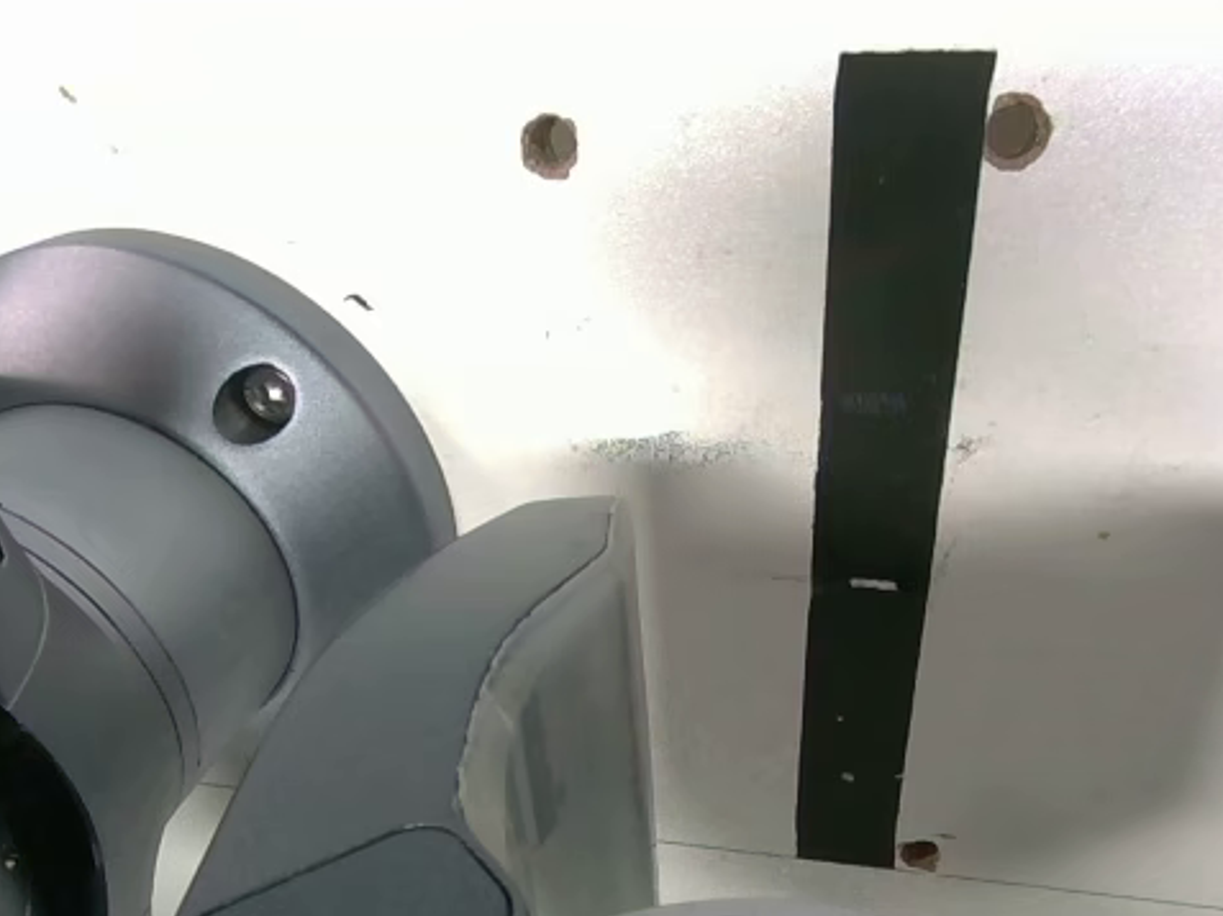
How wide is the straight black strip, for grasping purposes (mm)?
20 millimetres
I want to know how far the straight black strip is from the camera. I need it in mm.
133 millimetres
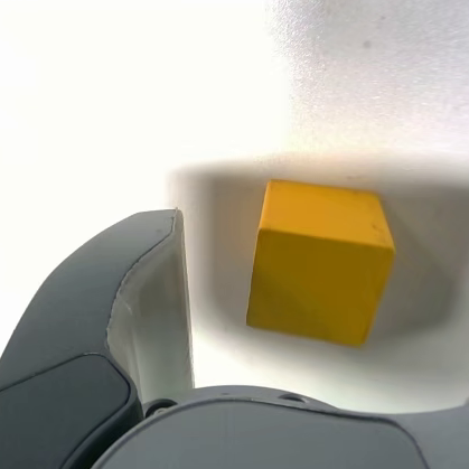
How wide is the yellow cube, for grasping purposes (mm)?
40 millimetres
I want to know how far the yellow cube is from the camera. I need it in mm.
131 millimetres
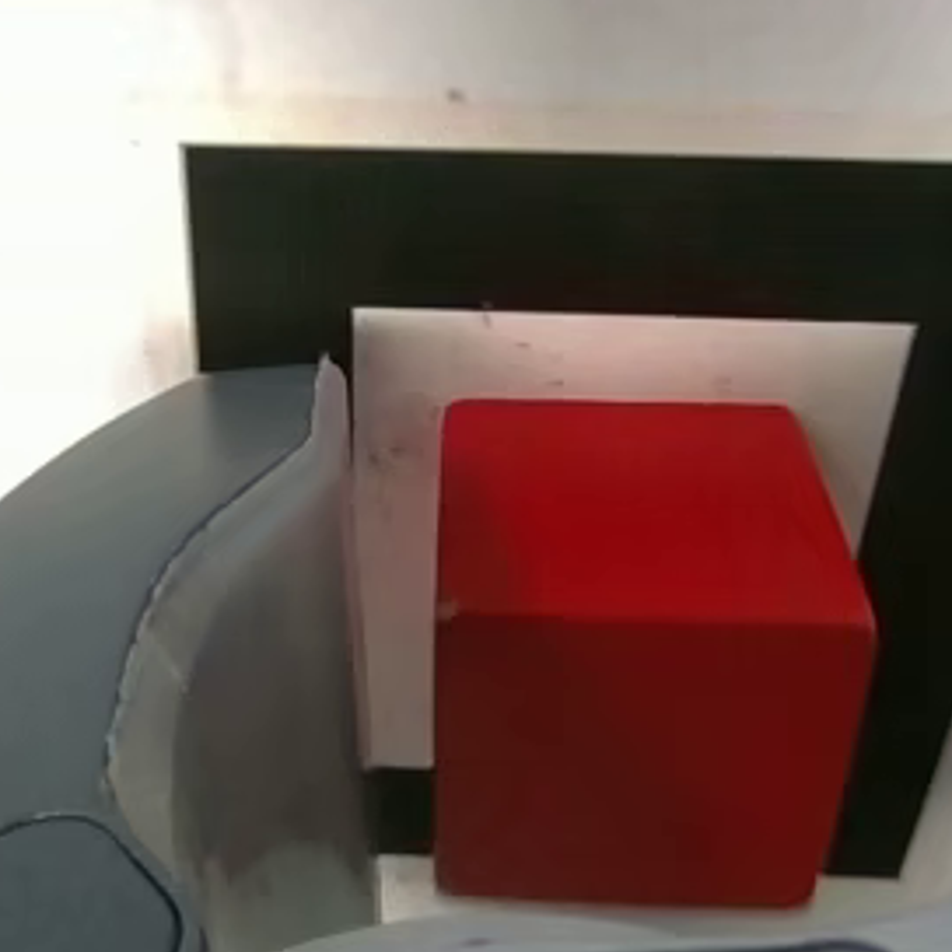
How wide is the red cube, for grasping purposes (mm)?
40 millimetres
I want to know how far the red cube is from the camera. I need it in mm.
126 millimetres
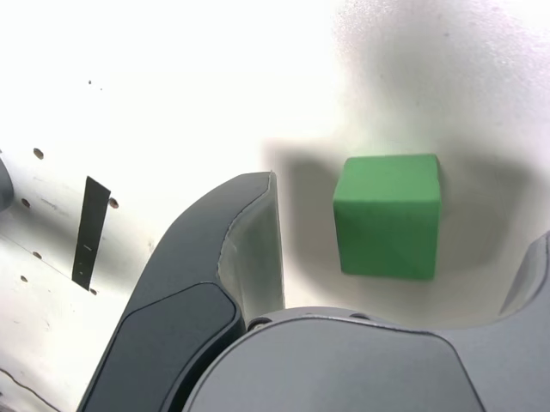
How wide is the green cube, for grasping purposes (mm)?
38 millimetres
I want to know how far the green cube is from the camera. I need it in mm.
127 millimetres
